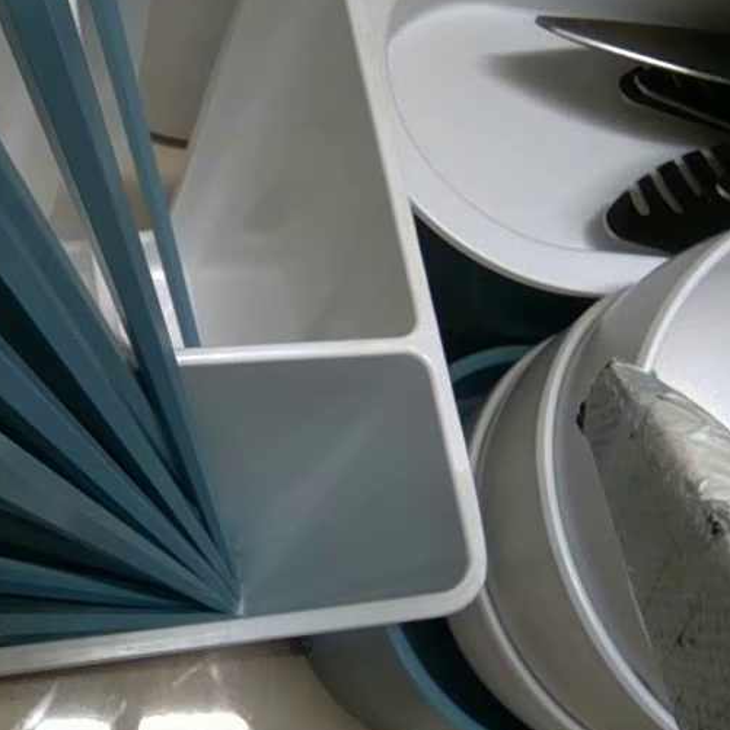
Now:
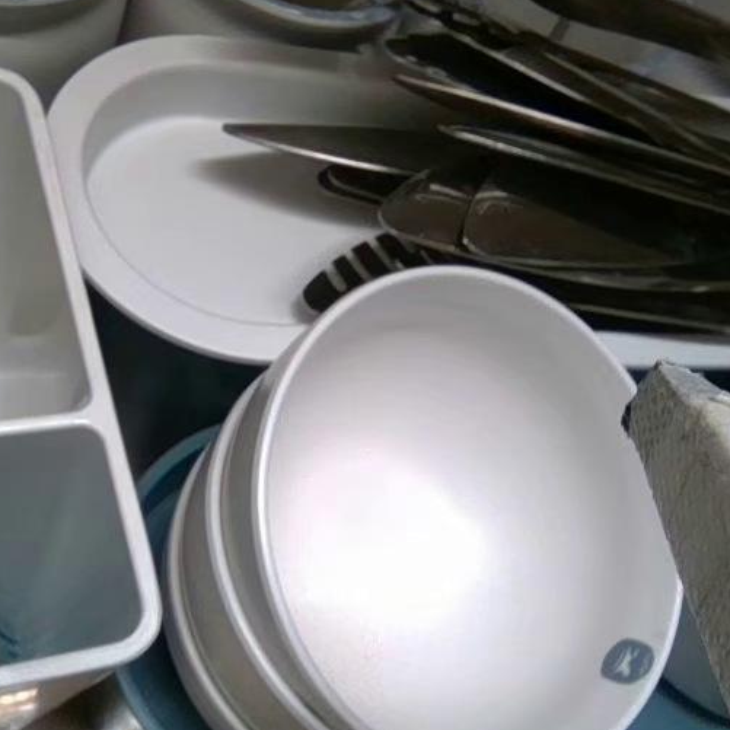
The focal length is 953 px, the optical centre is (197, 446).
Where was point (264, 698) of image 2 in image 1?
[586, 665]
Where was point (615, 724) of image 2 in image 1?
out of view
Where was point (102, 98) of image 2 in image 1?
out of view
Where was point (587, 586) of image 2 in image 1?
out of view
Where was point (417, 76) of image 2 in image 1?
out of view
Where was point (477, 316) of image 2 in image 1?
out of view
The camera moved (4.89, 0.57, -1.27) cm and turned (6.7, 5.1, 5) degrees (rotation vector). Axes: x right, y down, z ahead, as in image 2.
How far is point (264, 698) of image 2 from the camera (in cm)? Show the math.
Same point in image 1: (586, 665)
Lens distortion: small
Without the rotation = (586, 665) rotated by (-6.7, -5.1, -5) degrees = (523, 745)
Shift in x = 523 - 264 = 259 px
Pixels from centre = 523 - 197 = 326 px
Depth = (focal length * move right - pixels from centre * move ahead) / shift = (953 * 4.89 - 326 * (-1.27)) / 259 = (4660.17 - (-414.02)) / 259 = 5074.19 / 259 = 19.6 cm
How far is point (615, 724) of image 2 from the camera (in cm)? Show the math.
Same point in image 1: out of view, so can't triangulate
Estimated depth ~ 20.3 cm
